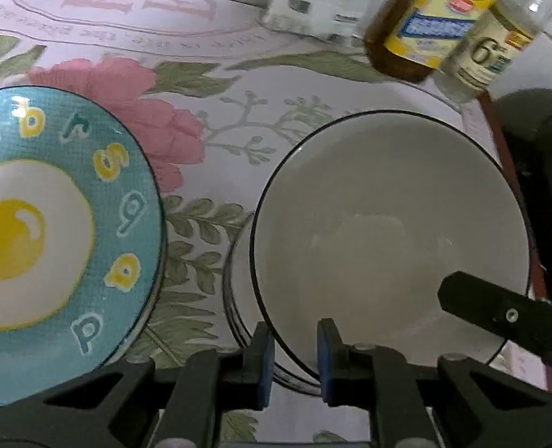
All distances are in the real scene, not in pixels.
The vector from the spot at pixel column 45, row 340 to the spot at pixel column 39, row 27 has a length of 29 centimeters.
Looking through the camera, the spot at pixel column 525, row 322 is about 13 centimeters away.
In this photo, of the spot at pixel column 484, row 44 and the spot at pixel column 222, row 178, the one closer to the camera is the spot at pixel column 222, row 178.
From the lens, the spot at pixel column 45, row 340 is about 19 centimeters away.
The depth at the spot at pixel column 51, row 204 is 23 centimeters.
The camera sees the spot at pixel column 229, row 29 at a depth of 38 centimeters.
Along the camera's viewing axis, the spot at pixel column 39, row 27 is 31 centimeters out.
